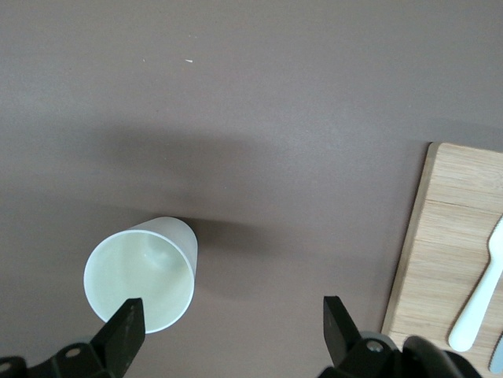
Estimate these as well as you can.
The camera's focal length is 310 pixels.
(1) Which vertical way does the arm shift, in its camera's picture, to aim straight at the white utensil at <479, 302>?
Solution: down
(2) Advance the TCP 5 centimetres along its approach direction: would it remain short of the white utensil at <479, 302>?
Solution: yes
(3) If the gripper were to line up with the white utensil at <479, 302>, would it shift left or right?
Solution: right
